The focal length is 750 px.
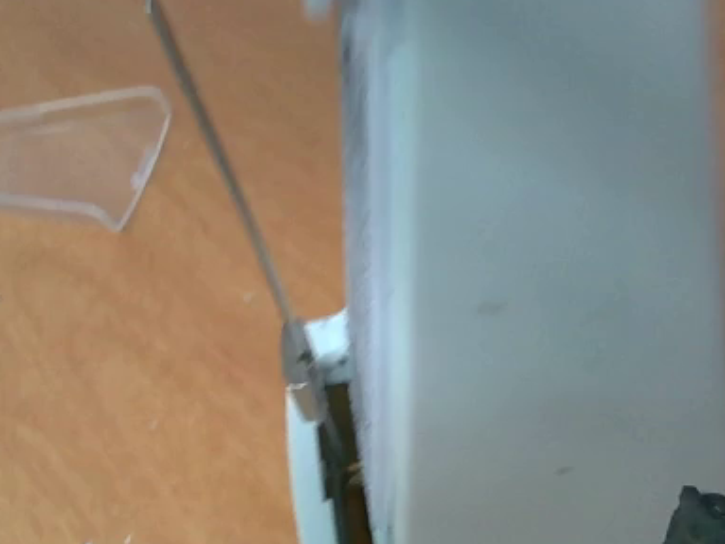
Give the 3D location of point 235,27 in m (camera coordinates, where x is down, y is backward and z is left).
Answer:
(-0.133, -0.401, 0.070)

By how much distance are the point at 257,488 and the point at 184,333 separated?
72mm

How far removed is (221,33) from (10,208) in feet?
0.48

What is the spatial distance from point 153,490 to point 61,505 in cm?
3.3

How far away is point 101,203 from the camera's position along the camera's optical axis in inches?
13.15

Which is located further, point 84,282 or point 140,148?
point 140,148

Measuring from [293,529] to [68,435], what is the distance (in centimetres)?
9.4

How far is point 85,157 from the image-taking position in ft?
1.16

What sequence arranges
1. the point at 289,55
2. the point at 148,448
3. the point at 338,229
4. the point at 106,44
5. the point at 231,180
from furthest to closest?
the point at 106,44, the point at 289,55, the point at 231,180, the point at 338,229, the point at 148,448

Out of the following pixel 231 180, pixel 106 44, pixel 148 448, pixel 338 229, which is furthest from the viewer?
pixel 106 44

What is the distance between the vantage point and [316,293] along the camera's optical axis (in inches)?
11.26

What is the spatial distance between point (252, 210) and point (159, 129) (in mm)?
79

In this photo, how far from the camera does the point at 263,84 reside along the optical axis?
1.207 ft

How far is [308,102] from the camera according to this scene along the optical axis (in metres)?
0.35

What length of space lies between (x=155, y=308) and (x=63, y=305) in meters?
0.04

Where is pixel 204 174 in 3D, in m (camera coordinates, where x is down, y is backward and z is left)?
(-0.044, -0.335, 0.072)

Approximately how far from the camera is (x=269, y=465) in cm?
24.7

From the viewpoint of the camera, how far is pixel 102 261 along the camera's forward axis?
1.025 ft

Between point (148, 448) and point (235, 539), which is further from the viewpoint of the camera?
point (148, 448)

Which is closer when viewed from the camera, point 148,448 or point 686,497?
point 686,497

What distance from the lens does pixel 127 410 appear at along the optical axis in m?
0.27

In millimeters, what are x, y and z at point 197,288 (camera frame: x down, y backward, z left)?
(6, -296, 67)

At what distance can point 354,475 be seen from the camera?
0.552 ft
